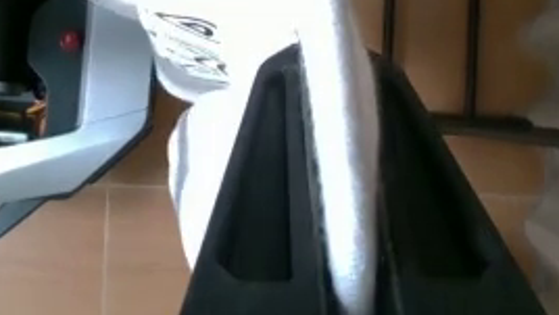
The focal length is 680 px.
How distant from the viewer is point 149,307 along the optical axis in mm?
1298

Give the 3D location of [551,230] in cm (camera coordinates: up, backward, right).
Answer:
(-13.2, -125.1, 49.7)

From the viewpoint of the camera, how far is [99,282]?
4.221 feet

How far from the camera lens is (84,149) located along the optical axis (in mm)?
973

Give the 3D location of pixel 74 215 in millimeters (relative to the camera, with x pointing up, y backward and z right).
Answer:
(-106, -1259, -375)

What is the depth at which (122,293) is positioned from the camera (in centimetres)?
129.2

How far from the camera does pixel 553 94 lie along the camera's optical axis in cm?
125.1

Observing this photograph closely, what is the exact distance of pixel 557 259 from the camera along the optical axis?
1.227m

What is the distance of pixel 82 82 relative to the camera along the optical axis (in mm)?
966

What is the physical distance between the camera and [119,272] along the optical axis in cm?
128.7

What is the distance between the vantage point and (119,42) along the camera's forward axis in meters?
0.961

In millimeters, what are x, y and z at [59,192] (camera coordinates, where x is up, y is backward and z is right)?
(-52, -1012, -324)

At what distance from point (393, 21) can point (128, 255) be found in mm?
652
